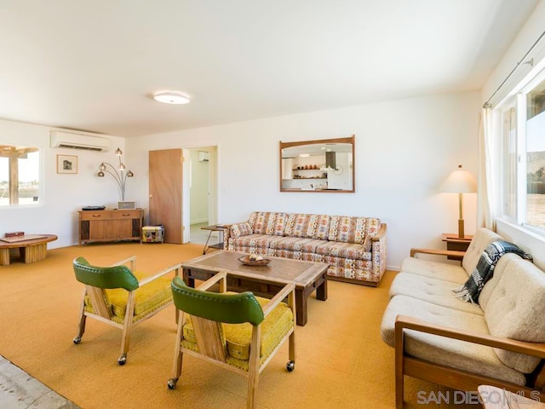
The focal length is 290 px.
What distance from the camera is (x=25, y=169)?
538cm

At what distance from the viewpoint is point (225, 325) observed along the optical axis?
1714 millimetres

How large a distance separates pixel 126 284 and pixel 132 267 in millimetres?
787

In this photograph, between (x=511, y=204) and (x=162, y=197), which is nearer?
(x=511, y=204)

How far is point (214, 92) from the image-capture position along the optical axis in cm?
366

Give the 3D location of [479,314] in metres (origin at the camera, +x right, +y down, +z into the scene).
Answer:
(1.34, 0.71, 1.87)

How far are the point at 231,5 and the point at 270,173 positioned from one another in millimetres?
3265

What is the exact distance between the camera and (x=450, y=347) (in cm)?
147

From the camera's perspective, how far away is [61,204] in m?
5.81

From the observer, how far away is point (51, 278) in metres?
3.80

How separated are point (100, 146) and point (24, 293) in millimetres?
3785

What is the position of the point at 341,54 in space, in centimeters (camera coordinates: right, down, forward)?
(62, -135, 261)

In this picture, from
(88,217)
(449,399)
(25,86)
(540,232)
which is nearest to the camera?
(449,399)

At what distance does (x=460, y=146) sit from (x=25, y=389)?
188 inches

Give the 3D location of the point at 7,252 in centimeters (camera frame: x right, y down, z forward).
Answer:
(-408, 74, 445)

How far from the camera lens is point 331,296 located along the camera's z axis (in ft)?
10.4

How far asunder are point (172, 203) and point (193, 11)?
15.5ft

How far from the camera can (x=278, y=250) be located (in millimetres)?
4027

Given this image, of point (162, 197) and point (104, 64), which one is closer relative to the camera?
point (104, 64)

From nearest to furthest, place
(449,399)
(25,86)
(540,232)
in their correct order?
(449,399) < (540,232) < (25,86)

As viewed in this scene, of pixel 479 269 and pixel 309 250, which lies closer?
pixel 479 269

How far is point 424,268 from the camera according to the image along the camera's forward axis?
2.75 metres

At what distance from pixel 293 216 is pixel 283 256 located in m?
0.82
